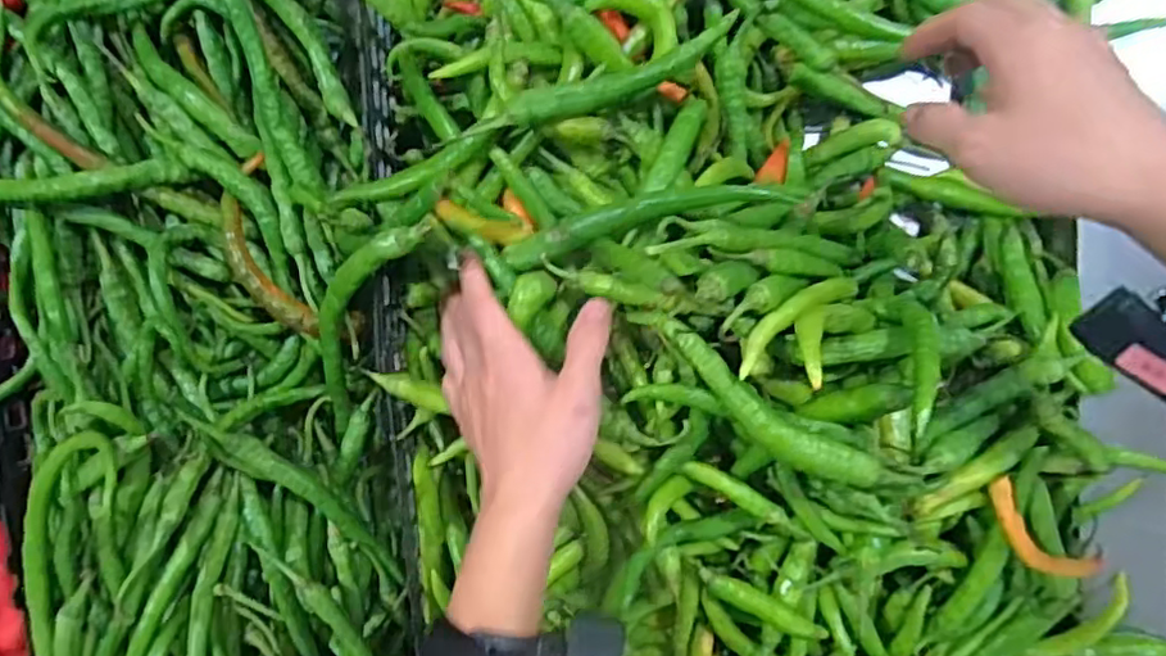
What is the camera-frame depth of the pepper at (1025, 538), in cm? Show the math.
Opposite edges: (988, 486), (1088, 578)
Actual span across the line of sight ≈ 8.5 cm
Span in the image = √((1088 − 988)² + (578 − 486)²) = 136 px
Focal length ≈ 750 px
Depth = focal length × actual span ÷ span in the image = 750 × 8.5 ÷ 136 = 46.9 cm
